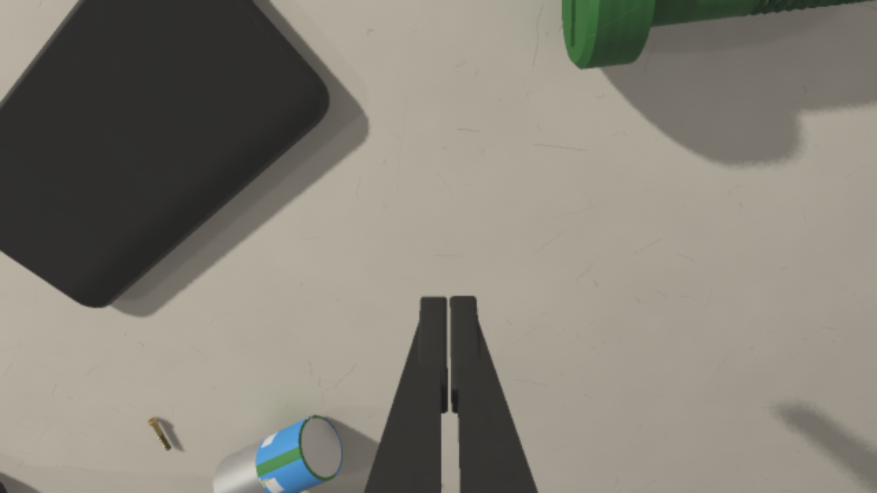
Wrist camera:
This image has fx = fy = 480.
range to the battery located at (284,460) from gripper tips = 6.8 inches
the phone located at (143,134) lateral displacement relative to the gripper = 4.2 inches left
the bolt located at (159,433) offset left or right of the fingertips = 6.2 inches left
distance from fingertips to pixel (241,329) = 6.0 inches
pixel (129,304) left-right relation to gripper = Left
